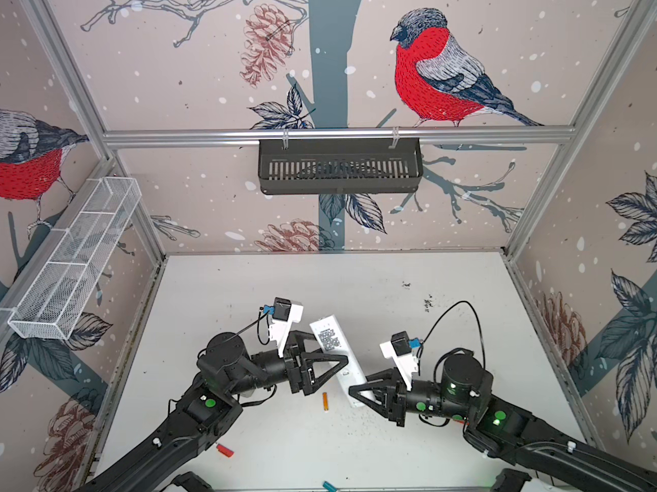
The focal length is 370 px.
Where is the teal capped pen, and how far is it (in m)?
(325, 484), 0.787 m
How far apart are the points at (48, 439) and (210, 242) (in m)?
0.710
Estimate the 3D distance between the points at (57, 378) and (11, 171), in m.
0.439
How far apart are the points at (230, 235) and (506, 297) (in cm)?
90.8
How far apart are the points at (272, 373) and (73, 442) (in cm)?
59.6
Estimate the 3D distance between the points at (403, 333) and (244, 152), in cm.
69.9
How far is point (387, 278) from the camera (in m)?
1.185
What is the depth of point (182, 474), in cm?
67.5
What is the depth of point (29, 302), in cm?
68.8
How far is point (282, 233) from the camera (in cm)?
124.8
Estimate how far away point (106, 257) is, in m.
0.813
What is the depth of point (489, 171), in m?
1.066
